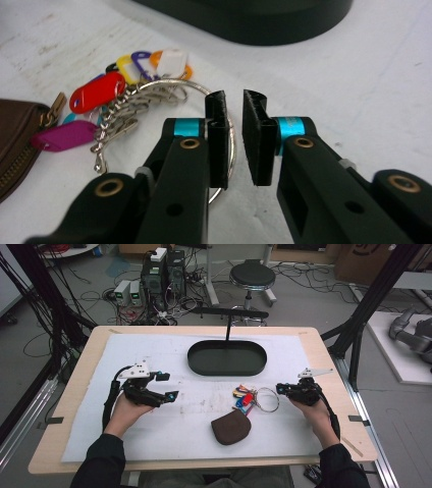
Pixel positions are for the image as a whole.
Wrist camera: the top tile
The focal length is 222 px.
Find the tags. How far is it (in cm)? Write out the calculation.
Pixel: (96, 91)
Opposite edges: (69, 107), (124, 79)
Apparent span = sqrt((124 - 69)^2 + (107 - 79)^2) = 62 px
Physical span ≈ 4.4 cm
Depth = focal length * physical span / apparent span = 222 * 4.4 / 62 = 15.8 cm
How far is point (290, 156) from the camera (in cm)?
7.1
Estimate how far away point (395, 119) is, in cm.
13.2
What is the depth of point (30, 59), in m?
0.235
